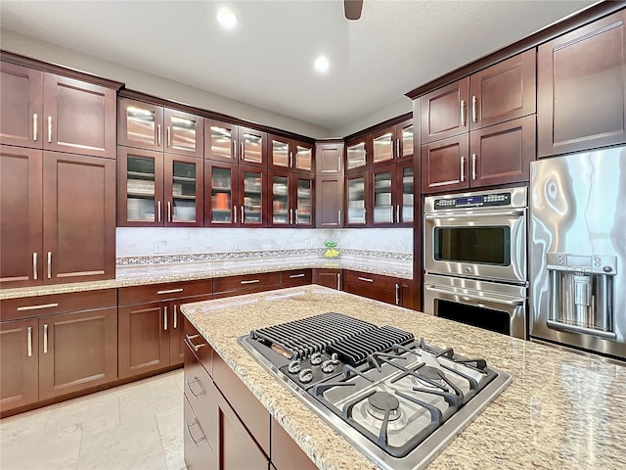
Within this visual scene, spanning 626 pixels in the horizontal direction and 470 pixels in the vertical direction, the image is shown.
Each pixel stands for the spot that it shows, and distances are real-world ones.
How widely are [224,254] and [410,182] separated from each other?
2.35 metres

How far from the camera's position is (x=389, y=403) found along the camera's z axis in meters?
0.63

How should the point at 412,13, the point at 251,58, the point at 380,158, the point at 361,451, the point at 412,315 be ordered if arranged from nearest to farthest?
the point at 361,451
the point at 412,315
the point at 412,13
the point at 251,58
the point at 380,158

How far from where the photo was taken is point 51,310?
2127 mm

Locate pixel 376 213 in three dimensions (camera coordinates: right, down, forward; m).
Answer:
(0.78, -0.26, 3.56)

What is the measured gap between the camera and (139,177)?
2752 millimetres

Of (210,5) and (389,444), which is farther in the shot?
(210,5)

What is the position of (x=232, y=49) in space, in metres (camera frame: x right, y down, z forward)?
(-0.72, -1.65, 2.54)

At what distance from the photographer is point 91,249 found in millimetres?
2379

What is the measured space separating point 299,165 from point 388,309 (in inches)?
110

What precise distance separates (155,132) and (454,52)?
2.91 meters

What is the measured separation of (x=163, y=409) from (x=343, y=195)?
9.96ft

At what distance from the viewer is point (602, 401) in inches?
27.0

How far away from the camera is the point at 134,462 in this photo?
168cm

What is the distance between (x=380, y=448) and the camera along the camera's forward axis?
52 centimetres

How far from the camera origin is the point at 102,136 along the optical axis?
244cm

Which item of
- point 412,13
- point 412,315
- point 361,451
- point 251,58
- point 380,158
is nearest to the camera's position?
point 361,451

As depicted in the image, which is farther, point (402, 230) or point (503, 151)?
point (402, 230)

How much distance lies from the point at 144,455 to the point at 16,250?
1.71 metres

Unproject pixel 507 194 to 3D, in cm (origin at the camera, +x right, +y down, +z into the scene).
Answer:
(136, -28, 200)

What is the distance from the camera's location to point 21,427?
1.94 m

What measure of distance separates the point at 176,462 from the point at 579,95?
3.22m
